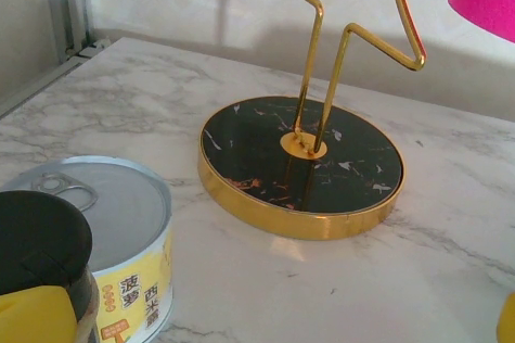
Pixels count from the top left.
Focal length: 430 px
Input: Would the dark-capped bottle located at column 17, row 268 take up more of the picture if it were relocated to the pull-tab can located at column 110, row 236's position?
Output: no
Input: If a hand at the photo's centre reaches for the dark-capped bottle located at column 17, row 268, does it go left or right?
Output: left
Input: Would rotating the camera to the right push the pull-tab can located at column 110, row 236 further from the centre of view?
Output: yes
